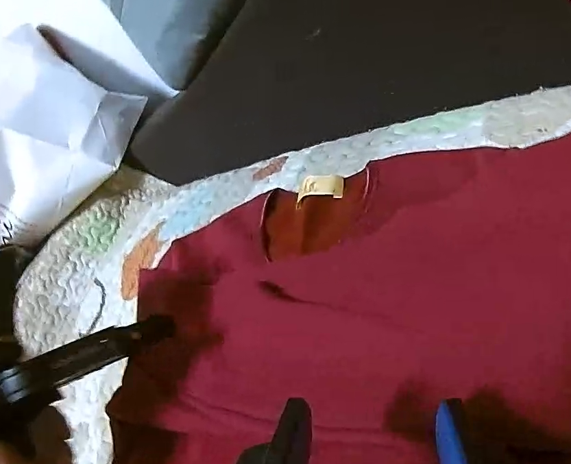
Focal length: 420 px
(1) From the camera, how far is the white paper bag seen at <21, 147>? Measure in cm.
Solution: 56.0 centimeters.
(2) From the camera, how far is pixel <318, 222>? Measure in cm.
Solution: 30.7 centimeters.
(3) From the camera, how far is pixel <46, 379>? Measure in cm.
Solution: 21.5 centimeters.
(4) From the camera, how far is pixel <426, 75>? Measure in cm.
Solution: 33.1 centimeters.
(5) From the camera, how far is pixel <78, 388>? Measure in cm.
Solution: 42.5 centimeters.
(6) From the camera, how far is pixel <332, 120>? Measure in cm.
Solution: 41.0 centimeters.
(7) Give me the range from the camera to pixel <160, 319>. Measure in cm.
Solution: 30.7 centimeters.
